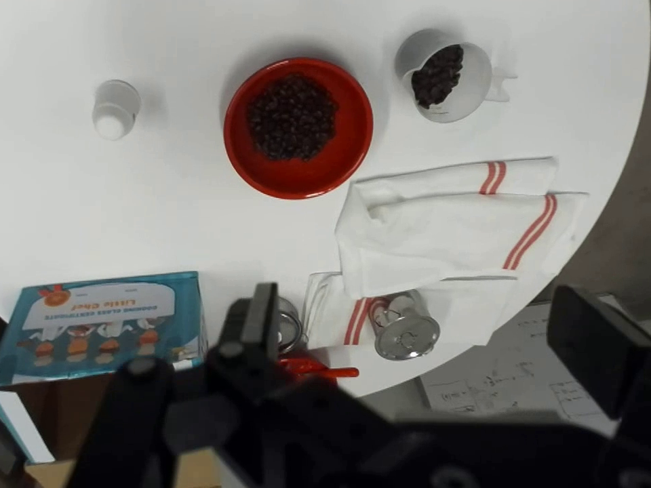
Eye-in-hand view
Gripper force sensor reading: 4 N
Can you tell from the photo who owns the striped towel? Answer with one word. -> No
Guess how far the bottle at pixel (116, 109) is from the lens. -> 480 millimetres
Would you say pixel (609, 406) lies more than 280 millimetres from where the camera is? Reply YES or NO. -> NO
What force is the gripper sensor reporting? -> 4 N
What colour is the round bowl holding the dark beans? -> Red
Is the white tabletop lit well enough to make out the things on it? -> Yes, the tabletop is lit well enough to see the things on it, though the image is a little soft.
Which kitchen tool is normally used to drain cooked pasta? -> A colander
